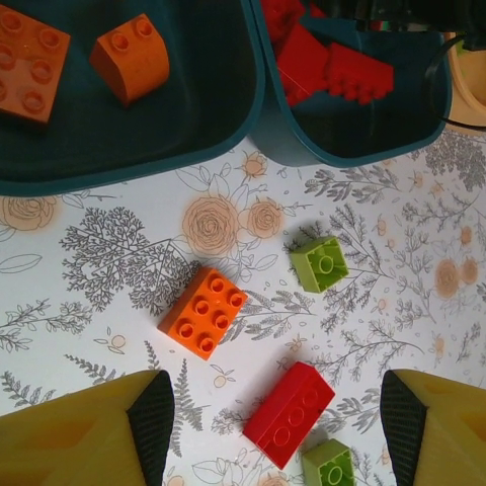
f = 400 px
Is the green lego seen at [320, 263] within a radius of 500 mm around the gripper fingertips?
Yes
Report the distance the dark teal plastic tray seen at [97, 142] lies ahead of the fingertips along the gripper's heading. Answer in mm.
154
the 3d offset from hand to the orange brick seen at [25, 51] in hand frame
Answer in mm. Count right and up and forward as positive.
(-120, +73, +139)
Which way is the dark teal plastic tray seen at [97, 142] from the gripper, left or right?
left
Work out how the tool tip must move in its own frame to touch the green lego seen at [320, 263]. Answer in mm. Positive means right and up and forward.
(+33, -64, +179)
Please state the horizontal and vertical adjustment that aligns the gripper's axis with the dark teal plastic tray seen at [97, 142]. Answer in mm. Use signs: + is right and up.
(-100, +27)
